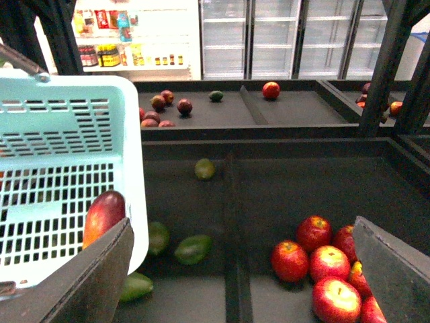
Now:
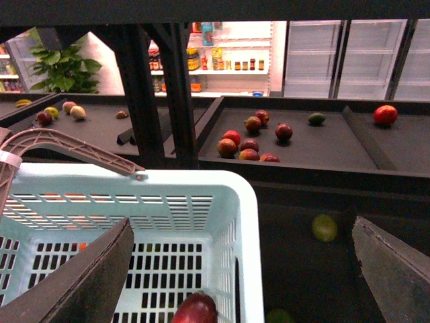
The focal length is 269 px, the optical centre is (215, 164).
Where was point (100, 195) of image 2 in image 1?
[12, 102]
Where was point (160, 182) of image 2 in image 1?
[61, 85]
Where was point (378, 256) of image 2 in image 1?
on the gripper
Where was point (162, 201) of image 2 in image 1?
[67, 108]
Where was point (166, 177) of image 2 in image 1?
[66, 81]
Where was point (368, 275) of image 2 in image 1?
on the gripper
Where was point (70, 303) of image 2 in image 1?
on the gripper
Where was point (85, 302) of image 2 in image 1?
on the gripper
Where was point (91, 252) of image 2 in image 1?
on the gripper
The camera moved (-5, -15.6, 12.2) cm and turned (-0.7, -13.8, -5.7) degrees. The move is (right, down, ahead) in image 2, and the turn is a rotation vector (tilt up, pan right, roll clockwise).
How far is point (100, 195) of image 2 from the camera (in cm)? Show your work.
Same point in image 1: (12, 102)
Lens distortion: small
Corrected for the turn = (12, 102) rotated by (0.7, 13.8, 5.7) degrees = (105, 92)
Parallax in y = 92 - 195 = -103 px
Pixels from centre = 92 - 164 = -72 px
Depth = (focal length · move down - pixels from centre · move ahead) / parallax = (269 · (-15.6) - (-72) · 12.2) / (-103) = (-4196.4 - (-878.4)) / (-103) = -3318 / (-103) = 32.2 cm
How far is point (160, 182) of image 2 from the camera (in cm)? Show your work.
Same point in image 1: (61, 85)
Lens distortion: small
Corrected for the turn = (61, 85) rotated by (0.7, 13.8, 5.7) degrees = (145, 79)
Parallax in y = 79 - 182 = -103 px
Pixels from centre = 79 - 164 = -85 px
Depth = (focal length · move down - pixels from centre · move ahead) / parallax = (269 · (-15.6) - (-85) · 12.2) / (-103) = (-4196.4 - (-1037)) / (-103) = -3159.4 / (-103) = 30.7 cm
